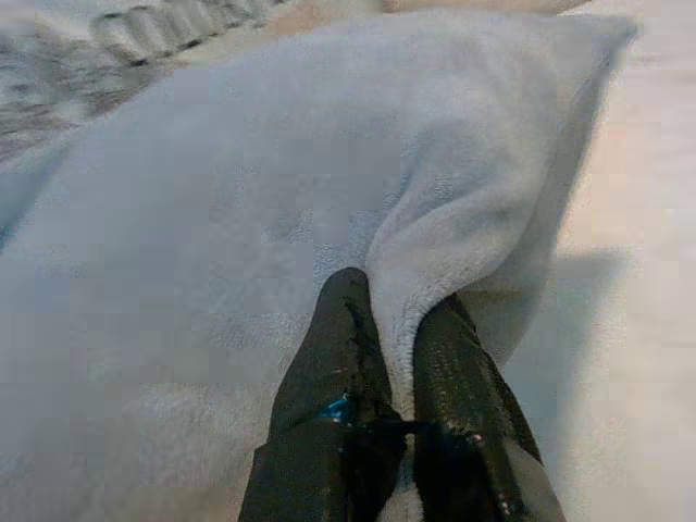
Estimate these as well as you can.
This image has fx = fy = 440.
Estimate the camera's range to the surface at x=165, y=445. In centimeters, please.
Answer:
8.9 cm.
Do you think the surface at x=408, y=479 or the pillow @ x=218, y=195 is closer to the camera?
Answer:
The surface at x=408, y=479.
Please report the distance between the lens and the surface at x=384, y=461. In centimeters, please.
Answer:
6.2 cm.
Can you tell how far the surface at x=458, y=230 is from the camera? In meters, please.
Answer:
0.086 m.
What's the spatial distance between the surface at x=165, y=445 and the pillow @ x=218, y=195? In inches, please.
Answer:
2.7 in.
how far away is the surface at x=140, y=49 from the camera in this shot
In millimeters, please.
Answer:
432 mm.
